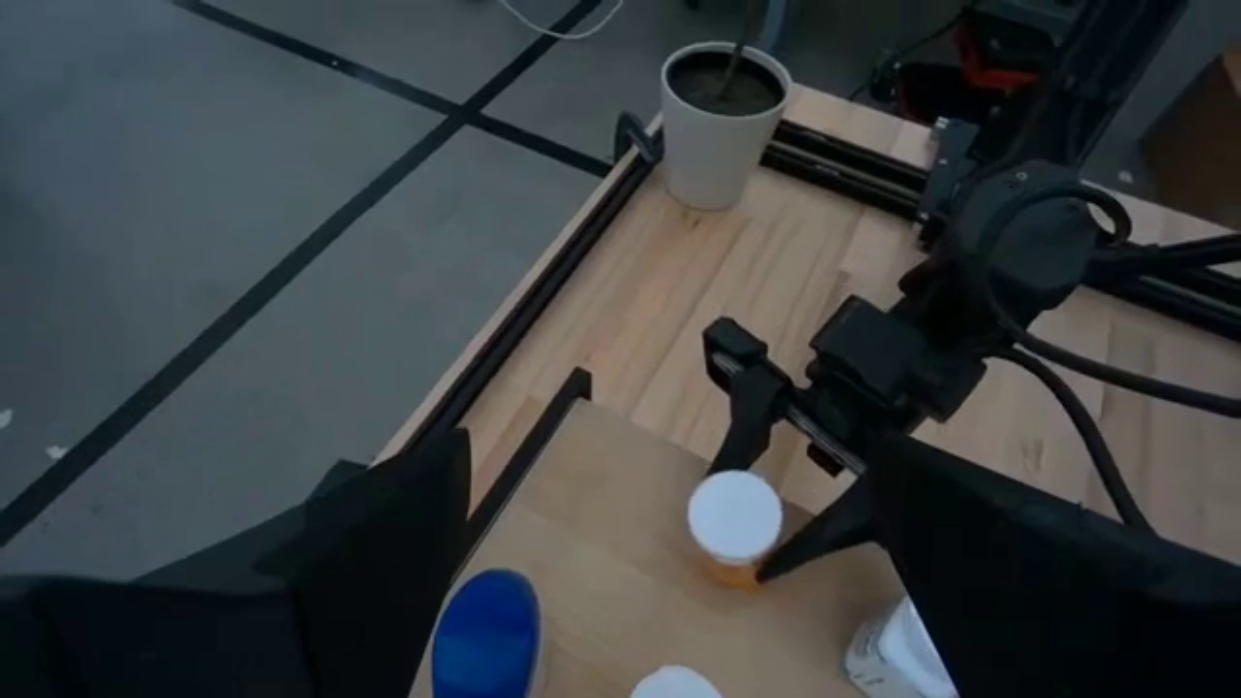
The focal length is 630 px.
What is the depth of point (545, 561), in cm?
35.3
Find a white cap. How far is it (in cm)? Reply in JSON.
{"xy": [733, 503], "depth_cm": 30.7}
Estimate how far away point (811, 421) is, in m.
0.343
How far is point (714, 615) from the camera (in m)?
0.342
